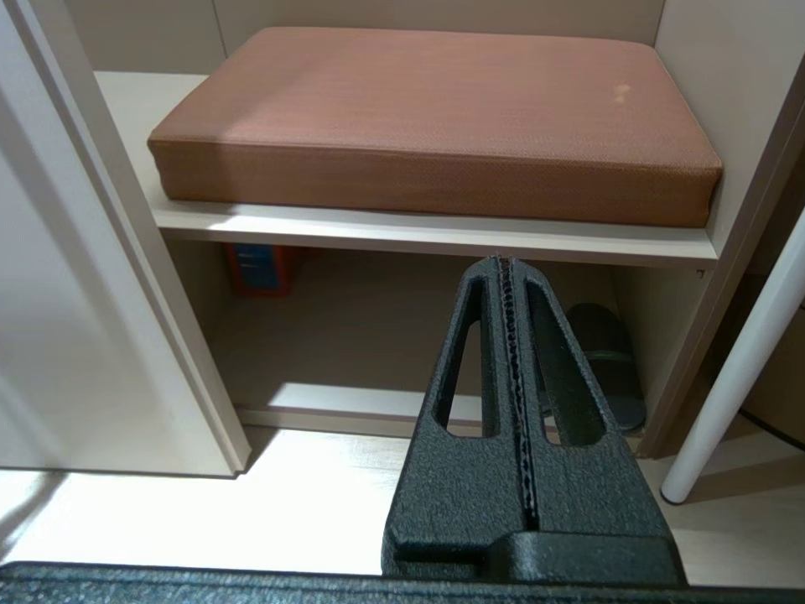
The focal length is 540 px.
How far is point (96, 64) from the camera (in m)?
0.999
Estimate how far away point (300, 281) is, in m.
1.109
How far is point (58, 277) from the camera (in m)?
0.594
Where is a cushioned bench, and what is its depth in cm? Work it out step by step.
Position in the image: (430, 108)
Endpoints: (175, 108), (706, 137)
Size in pixels = √((706 − 175)² + (137 − 108)²) = 532 px
Real size ≈ 65.8 cm
Distance from the camera = focal length × real size / size in pixels = 540 × 65.8 / 532 = 66.8 cm
